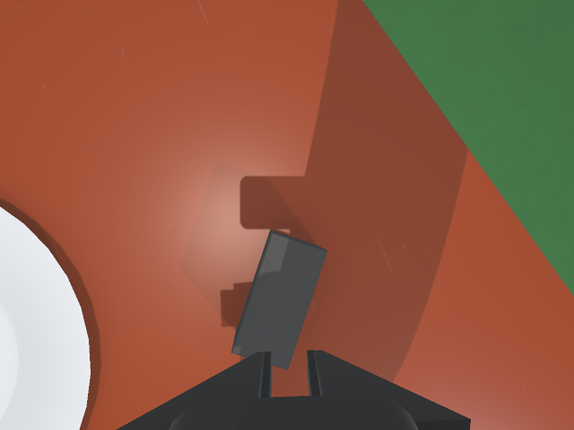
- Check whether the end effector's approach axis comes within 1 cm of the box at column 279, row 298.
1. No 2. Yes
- 1. No
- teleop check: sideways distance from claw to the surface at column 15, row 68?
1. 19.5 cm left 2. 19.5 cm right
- 1. 19.5 cm left
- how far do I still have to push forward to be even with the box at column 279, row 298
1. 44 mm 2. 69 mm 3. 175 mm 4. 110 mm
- 4. 110 mm
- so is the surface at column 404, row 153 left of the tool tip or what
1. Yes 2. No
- 2. No
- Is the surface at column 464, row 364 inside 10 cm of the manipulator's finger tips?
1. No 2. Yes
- 1. No
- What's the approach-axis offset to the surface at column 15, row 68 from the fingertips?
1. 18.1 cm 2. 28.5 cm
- 1. 18.1 cm
